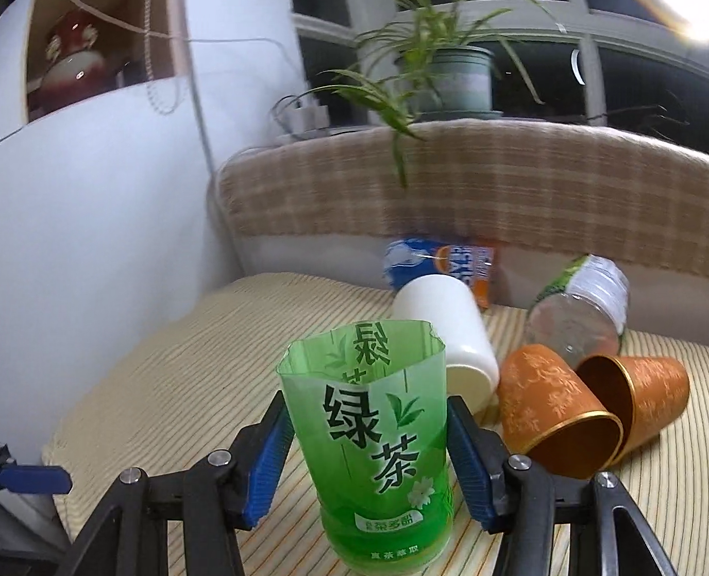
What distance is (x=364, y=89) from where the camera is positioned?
10.14 inches

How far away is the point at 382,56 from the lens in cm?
35.9

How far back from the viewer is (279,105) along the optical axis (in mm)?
602

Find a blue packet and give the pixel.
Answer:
[441, 266]

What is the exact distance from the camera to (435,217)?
343 mm

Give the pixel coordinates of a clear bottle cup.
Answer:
[580, 307]

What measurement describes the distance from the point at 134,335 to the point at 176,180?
257 mm

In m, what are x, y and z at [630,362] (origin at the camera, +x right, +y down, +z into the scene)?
(0.163, 0.040, 0.131)

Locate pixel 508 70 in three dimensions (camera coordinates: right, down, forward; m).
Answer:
(0.494, -0.733, 0.781)

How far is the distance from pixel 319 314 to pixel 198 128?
0.410 m

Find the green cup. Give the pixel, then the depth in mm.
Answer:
(380, 452), 79 mm

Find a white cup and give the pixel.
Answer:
[449,338]

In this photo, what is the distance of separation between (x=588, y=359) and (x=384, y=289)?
284 millimetres

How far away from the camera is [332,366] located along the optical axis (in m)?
0.127

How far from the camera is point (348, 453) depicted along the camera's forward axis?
80 millimetres

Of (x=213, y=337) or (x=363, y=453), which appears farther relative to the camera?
(x=213, y=337)

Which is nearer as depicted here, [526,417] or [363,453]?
[363,453]

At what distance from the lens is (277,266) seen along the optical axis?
0.521 meters

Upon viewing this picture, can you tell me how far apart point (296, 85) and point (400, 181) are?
516mm

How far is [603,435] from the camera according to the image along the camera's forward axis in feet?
0.413

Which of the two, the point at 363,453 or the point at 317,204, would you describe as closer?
the point at 363,453
